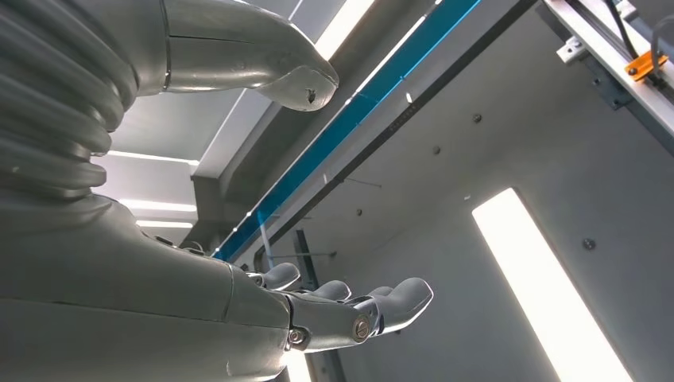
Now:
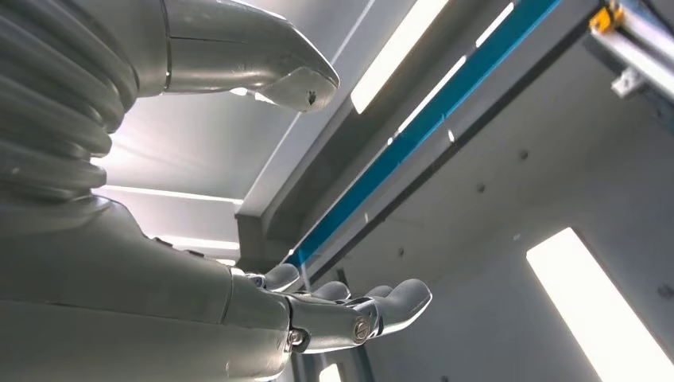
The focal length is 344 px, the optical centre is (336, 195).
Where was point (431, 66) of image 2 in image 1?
[393, 25]
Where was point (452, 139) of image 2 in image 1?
[410, 101]
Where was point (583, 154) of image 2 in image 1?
[530, 119]
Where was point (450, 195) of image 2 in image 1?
[407, 157]
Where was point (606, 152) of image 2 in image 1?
[550, 117]
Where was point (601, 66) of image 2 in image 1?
[550, 32]
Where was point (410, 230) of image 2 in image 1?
[368, 191]
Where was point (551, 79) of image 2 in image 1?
[506, 44]
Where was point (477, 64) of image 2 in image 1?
[435, 25]
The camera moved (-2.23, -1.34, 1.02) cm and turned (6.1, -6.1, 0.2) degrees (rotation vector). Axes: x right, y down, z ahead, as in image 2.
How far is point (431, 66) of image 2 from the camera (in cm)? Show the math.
In image 1: (393, 25)
Lens distortion: small
Without the rotation = (393, 25) rotated by (-6.1, 6.1, -0.2) degrees = (427, 65)
Shift in x = 427 - 431 = -4 px, too small to triangulate
Depth by eye ≈ 203.4 cm
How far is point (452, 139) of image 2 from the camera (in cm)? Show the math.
In image 1: (410, 101)
Lens distortion: small
Without the rotation = (410, 101) rotated by (-6.1, 6.1, -0.2) degrees = (447, 137)
Shift in x = 447 - 452 = -5 px, too small to triangulate
Depth by eye ≈ 161.3 cm
